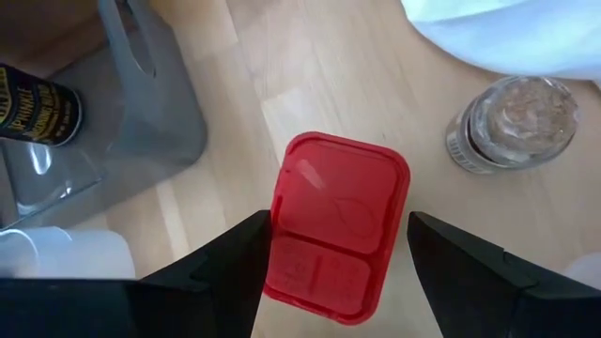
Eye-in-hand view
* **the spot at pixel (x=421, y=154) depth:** 0.184 meters
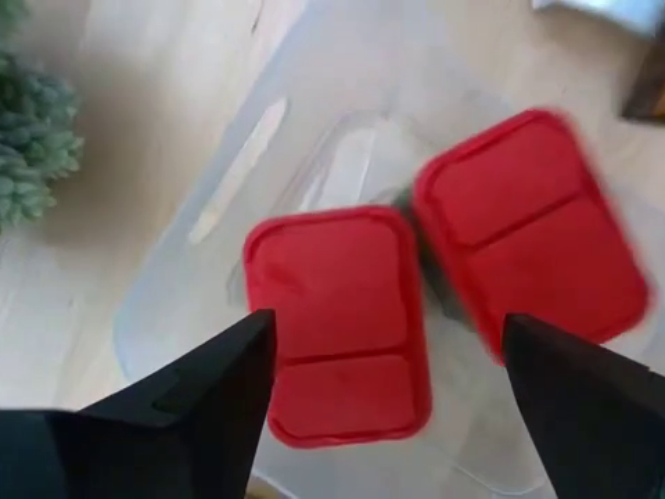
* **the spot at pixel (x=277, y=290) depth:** 0.127 meters
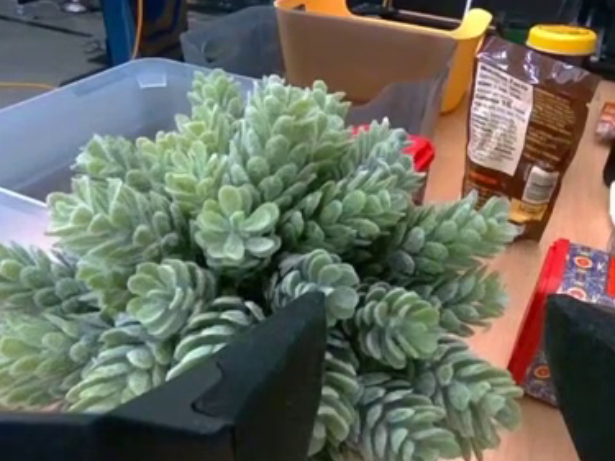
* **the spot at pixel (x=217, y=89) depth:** 0.172 meters
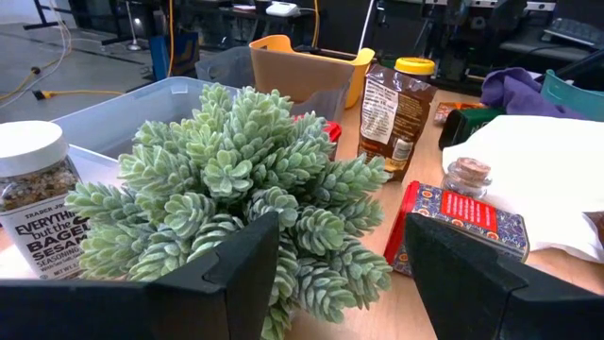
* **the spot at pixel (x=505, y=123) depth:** 0.334 meters
